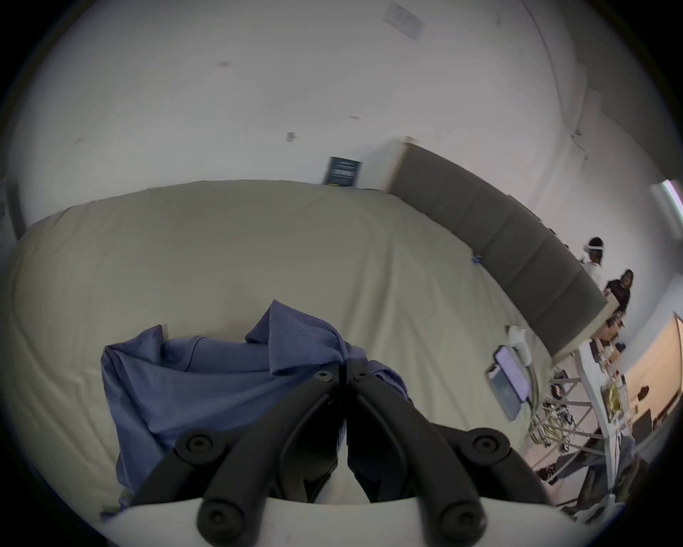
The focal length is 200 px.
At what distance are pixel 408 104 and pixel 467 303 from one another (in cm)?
102.5

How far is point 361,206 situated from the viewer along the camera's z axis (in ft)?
2.40

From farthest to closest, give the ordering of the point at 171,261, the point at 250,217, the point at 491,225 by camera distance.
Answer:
the point at 491,225
the point at 250,217
the point at 171,261

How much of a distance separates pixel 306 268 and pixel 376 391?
34.7 centimetres

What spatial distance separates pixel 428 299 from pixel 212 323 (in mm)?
436

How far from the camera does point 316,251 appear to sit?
452 mm

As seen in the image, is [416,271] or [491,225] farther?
[491,225]

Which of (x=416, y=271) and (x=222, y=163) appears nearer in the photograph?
(x=416, y=271)

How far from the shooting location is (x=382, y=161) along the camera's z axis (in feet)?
3.27

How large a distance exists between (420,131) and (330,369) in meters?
1.31

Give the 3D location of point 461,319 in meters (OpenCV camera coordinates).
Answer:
(0.290, 0.110, 0.429)

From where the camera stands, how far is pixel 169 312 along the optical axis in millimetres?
236

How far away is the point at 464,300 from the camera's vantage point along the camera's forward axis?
0.48 meters

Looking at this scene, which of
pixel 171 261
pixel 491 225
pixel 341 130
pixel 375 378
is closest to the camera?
pixel 375 378

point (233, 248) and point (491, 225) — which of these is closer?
point (233, 248)

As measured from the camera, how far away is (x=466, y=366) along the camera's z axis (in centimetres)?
33.8

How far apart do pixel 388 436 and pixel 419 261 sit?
544mm

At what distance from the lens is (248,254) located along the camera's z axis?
384mm

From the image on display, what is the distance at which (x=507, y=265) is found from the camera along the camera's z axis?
0.56m

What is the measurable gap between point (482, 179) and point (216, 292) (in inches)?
35.73

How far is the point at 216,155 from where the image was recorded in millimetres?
614

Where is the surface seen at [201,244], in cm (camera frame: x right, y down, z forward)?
(-29.8, -6.4, 36.1)

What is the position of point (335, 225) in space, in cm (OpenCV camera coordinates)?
(-1.8, -14.1, 56.8)
